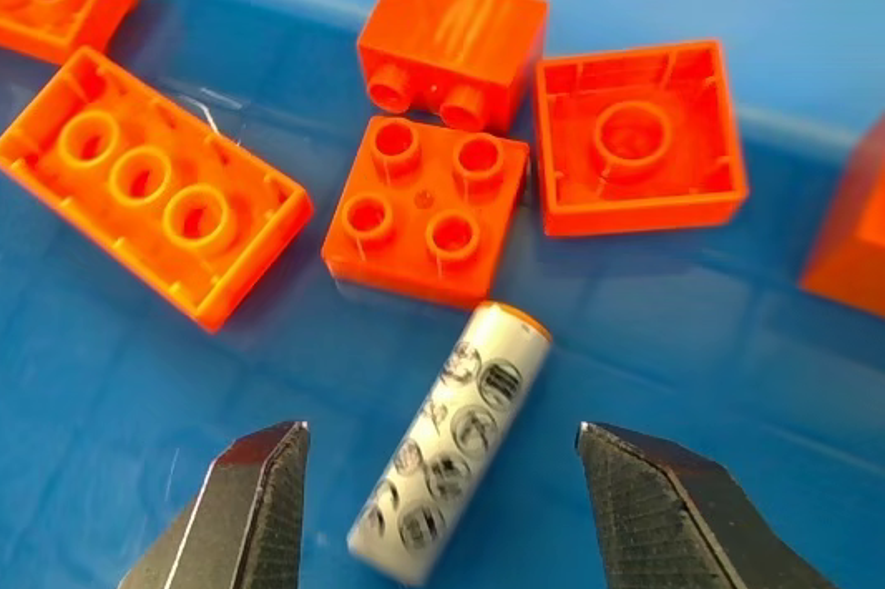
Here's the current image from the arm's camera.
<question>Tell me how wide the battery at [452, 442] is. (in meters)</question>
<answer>0.016</answer>
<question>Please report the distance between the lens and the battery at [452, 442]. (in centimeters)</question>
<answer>11.6</answer>
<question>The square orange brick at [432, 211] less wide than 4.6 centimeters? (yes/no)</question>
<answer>yes</answer>
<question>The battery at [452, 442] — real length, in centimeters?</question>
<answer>5.3</answer>
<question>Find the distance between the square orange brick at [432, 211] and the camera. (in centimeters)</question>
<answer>12.9</answer>
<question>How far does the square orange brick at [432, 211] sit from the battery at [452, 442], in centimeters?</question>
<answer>4.6</answer>
